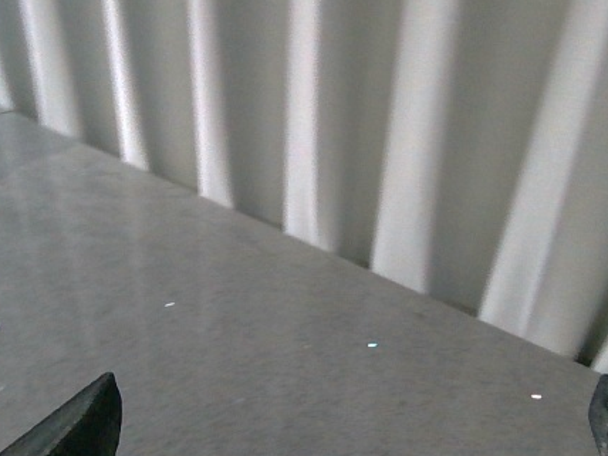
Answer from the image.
1. What distance separates the surface at 34,169 from the camera?
Options: 194 centimeters | 135 centimeters | 94 centimeters
94 centimeters
2. What distance separates the surface at 380,100 from the camera?
Options: 65 centimeters | 179 centimeters | 108 centimeters
65 centimeters
3. What distance separates the surface at 523,256 from the camera?
Options: 84 centimeters | 57 centimeters
57 centimeters
4. What distance separates the surface at 144,166 from the camera?
Options: 50 centimeters | 95 centimeters
95 centimeters
5. What distance separates the surface at 230,394 from the camera?
Options: 366 centimeters | 190 centimeters | 51 centimeters | 98 centimeters
51 centimeters
6. What distance separates the surface at 478,6 from the camera?
Options: 104 centimeters | 406 centimeters | 205 centimeters | 52 centimeters
52 centimeters
7. Less than 140 centimeters between the lens and the surface at 276,257?
Options: Yes | No
Yes
